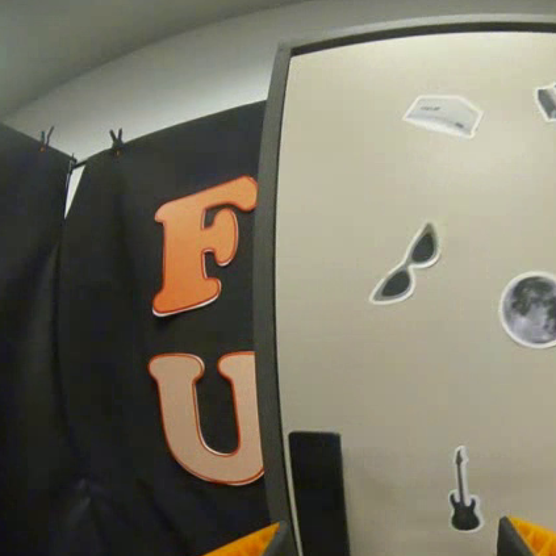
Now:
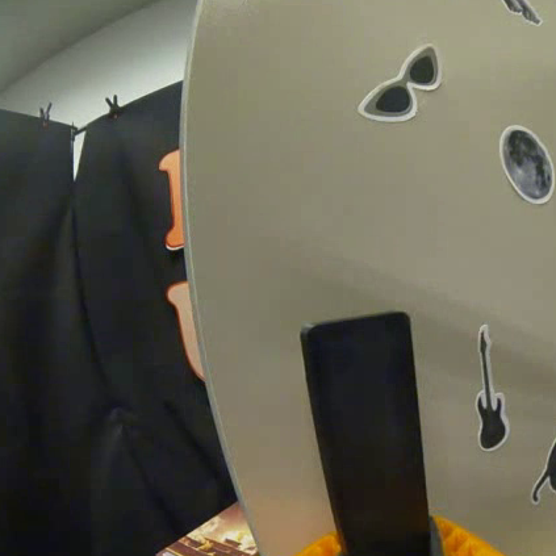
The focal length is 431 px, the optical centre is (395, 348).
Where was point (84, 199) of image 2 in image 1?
[73, 241]
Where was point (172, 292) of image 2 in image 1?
[156, 364]
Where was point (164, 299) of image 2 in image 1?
[146, 370]
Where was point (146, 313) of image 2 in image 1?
[126, 383]
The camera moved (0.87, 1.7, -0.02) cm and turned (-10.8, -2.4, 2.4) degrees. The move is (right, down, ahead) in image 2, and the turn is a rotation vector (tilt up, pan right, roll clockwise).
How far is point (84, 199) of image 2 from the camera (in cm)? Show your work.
Same point in image 1: (73, 241)
Lens distortion: too large to triangulate
Estimated depth: about 72.8 cm
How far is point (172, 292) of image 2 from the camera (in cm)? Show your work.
Same point in image 1: (156, 364)
Lens distortion: too large to triangulate
Estimated depth: about 77.5 cm
